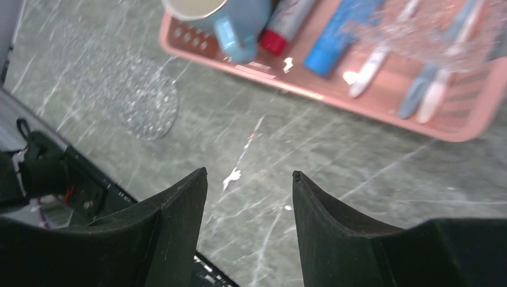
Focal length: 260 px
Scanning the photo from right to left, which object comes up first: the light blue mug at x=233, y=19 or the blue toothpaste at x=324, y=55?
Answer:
the blue toothpaste
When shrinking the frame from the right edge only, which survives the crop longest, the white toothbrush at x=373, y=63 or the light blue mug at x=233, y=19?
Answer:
the light blue mug
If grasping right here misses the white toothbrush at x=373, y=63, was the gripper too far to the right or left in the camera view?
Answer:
left
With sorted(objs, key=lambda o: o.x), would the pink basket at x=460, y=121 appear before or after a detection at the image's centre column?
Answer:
after
